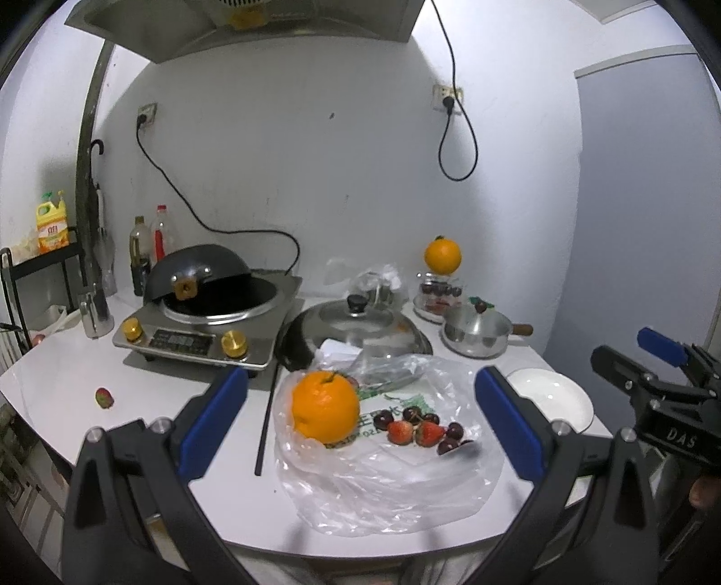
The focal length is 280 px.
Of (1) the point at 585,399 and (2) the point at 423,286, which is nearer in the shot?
(1) the point at 585,399

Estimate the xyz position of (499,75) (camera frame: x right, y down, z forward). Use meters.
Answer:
(0.454, -0.702, 0.603)

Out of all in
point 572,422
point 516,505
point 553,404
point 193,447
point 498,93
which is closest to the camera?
point 193,447

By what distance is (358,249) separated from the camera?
2.566 ft

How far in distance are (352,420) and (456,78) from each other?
2.982ft

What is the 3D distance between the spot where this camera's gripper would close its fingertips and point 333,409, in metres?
0.195

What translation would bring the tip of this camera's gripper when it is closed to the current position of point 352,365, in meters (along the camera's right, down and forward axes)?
(-0.009, 0.074, 0.270)

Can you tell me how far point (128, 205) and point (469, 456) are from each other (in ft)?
3.801

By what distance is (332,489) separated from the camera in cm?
23.2

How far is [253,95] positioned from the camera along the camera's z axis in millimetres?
617

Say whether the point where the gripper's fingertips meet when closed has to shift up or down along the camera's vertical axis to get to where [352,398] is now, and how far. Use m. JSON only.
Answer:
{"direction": "down", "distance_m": 0.094}

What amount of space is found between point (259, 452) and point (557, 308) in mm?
1079

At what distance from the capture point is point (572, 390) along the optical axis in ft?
1.229

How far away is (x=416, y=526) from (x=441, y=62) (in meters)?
1.034

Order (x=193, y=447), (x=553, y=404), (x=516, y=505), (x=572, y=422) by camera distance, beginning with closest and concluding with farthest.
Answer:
(x=193, y=447)
(x=516, y=505)
(x=572, y=422)
(x=553, y=404)

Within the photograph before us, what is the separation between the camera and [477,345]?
51.3cm

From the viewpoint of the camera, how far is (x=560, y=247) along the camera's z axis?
0.795 m

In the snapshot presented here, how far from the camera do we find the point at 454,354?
55.1 centimetres

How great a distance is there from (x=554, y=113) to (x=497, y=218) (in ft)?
1.619

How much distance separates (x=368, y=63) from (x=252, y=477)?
0.956 m

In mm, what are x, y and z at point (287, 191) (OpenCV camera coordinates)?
(-199, -281, 722)

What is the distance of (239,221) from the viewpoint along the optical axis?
2.429 ft

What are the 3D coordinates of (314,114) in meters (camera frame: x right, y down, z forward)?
(-0.125, -0.496, 0.652)

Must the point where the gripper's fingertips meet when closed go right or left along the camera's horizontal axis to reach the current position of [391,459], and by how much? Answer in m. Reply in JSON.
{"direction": "right", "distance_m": 0.040}

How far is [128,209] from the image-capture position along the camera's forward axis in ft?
2.270

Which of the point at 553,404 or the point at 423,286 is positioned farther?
the point at 423,286

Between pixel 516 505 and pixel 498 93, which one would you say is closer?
pixel 516 505
